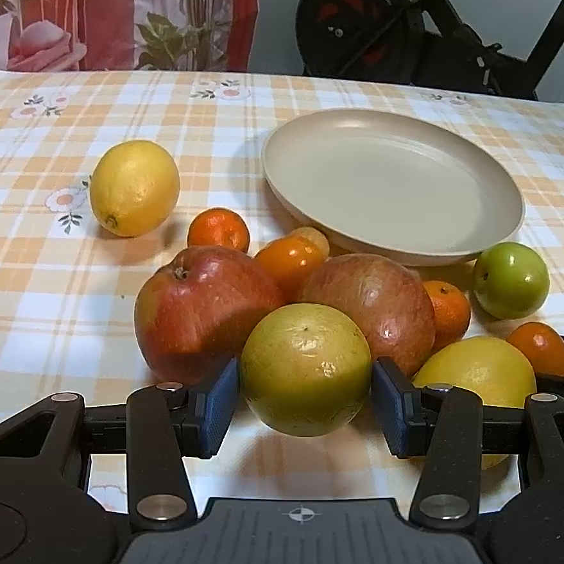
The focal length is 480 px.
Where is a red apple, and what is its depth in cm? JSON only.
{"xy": [196, 311], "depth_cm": 18.2}
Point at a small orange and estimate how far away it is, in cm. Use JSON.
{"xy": [217, 227], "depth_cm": 26.1}
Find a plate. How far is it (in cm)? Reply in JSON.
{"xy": [400, 187], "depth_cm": 36.4}
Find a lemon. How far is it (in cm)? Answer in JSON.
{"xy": [136, 181], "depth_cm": 26.2}
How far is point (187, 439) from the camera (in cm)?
9.7
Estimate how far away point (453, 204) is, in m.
0.357
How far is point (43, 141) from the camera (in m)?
0.370
